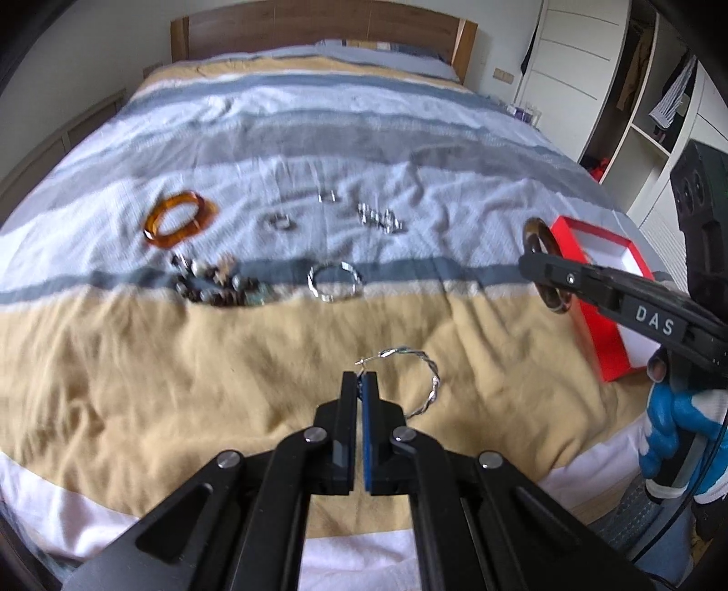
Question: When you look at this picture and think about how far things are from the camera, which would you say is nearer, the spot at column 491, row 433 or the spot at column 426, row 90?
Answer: the spot at column 491, row 433

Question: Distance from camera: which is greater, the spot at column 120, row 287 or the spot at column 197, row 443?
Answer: the spot at column 120, row 287

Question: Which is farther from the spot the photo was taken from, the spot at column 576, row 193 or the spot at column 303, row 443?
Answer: the spot at column 576, row 193

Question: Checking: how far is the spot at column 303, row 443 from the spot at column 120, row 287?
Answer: about 21.6cm

